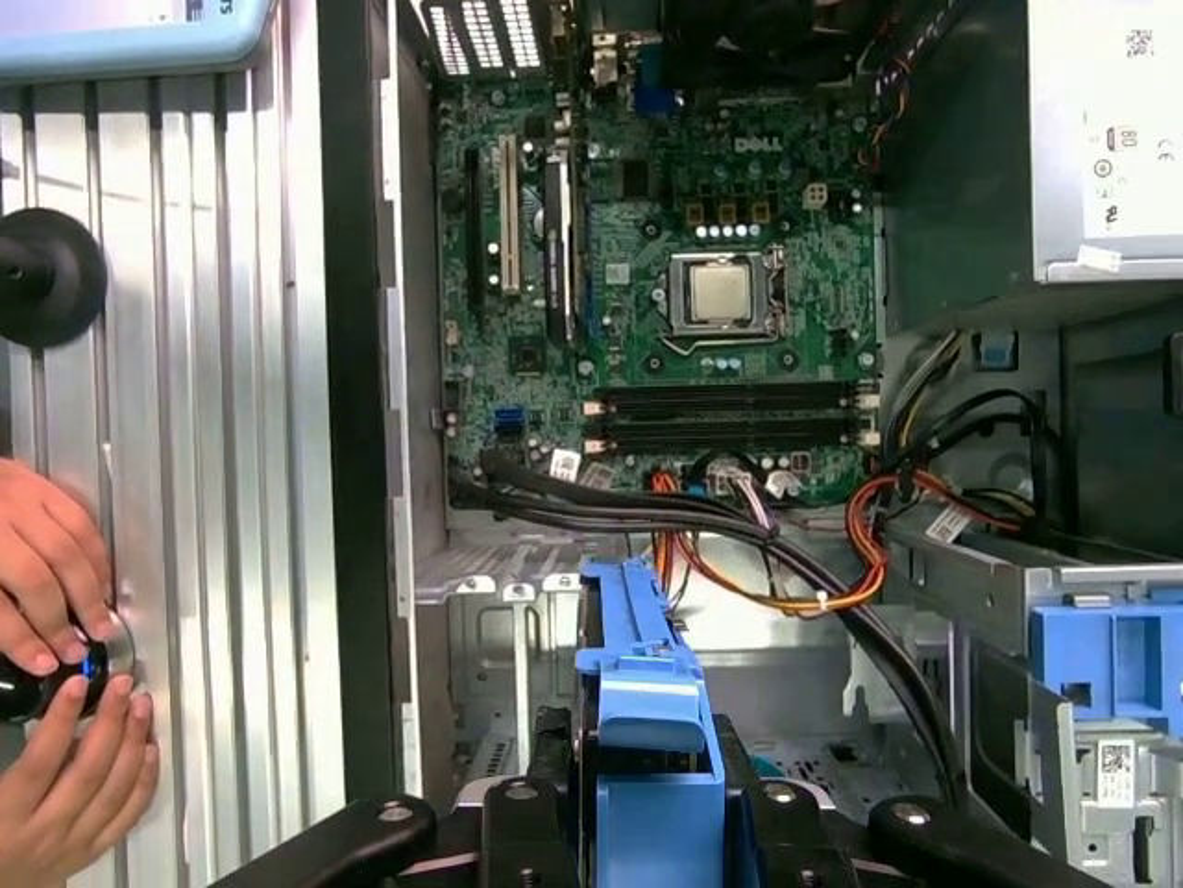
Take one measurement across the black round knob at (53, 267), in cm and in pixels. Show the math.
True size ≈ 8.3 cm
Opposite edges: (53, 209), (53, 348)
Size in the image = 348 - 209 = 139 px
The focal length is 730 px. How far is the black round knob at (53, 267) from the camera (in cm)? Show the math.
Distance from the camera = focal length × true size / size in the image = 730 × 8.3 / 139 = 43.6 cm
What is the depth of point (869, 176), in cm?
40.6
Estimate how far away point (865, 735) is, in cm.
42.6
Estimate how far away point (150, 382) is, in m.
0.440
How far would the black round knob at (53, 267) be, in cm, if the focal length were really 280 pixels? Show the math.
Distance from the camera = focal length × true size / size in the image = 280 × 8.3 / 139 = 16.7 cm
